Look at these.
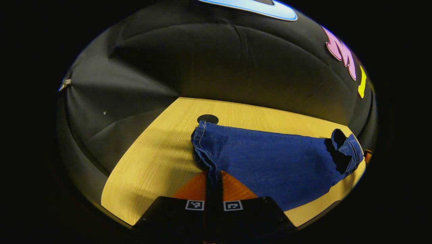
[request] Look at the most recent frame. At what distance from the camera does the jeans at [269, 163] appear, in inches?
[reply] 6.3
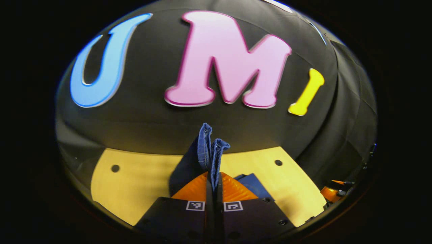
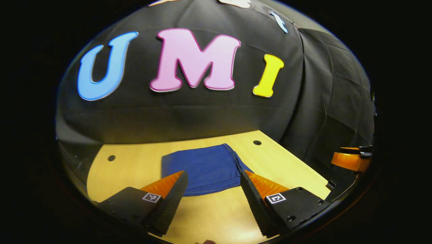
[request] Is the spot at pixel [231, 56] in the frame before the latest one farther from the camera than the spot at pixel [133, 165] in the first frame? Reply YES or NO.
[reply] YES
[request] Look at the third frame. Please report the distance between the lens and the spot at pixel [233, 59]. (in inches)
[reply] 14.7
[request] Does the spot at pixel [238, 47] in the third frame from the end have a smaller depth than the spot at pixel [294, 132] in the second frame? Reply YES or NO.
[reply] YES
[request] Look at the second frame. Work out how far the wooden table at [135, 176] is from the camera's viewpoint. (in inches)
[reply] 11.5
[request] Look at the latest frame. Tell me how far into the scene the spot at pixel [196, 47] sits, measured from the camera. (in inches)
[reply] 11.8
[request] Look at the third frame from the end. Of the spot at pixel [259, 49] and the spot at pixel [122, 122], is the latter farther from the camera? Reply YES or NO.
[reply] YES
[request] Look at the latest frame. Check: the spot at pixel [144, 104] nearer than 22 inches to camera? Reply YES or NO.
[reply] YES
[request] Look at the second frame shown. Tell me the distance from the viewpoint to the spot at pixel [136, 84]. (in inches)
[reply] 7.6
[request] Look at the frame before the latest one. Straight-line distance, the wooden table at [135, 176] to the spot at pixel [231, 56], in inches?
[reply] 22.1
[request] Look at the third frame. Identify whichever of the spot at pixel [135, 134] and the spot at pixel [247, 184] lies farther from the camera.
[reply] spot at pixel [135, 134]
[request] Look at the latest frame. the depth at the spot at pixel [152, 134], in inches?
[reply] 17.5
